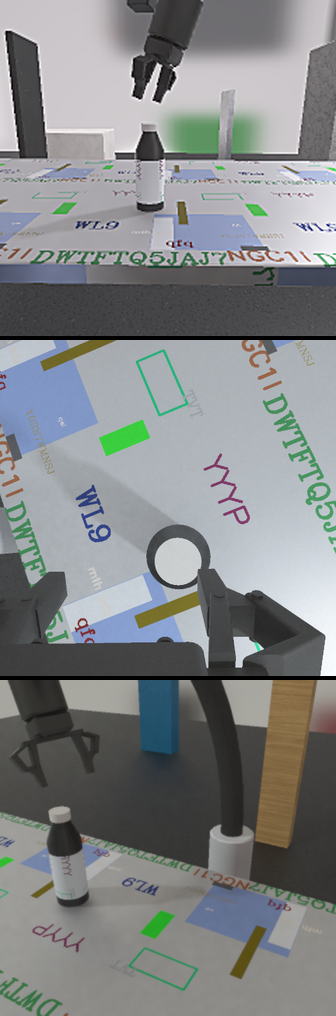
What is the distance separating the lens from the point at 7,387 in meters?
0.365

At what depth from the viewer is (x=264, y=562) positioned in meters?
0.328

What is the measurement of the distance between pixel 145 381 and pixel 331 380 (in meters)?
0.230

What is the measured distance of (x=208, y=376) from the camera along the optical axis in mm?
355

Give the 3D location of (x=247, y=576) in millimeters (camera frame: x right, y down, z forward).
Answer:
(92, 80, 327)

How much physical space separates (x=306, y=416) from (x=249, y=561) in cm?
19.0

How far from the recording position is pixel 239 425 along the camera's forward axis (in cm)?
34.7

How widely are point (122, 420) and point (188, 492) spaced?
0.413ft

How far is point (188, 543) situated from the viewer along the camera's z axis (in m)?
0.179

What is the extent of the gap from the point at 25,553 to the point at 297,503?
33.6 centimetres

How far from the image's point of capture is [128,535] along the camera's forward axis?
33.7 centimetres

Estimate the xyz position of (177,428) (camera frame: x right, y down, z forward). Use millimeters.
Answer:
(13, -100, 350)

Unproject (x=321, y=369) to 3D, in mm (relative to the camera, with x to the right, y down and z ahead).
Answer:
(190, -171, 350)

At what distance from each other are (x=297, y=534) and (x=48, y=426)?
0.337m

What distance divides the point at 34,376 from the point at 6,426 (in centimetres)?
7.8

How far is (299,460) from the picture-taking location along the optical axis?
33.9 centimetres

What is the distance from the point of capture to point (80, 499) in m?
0.345

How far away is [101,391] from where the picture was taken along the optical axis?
359mm
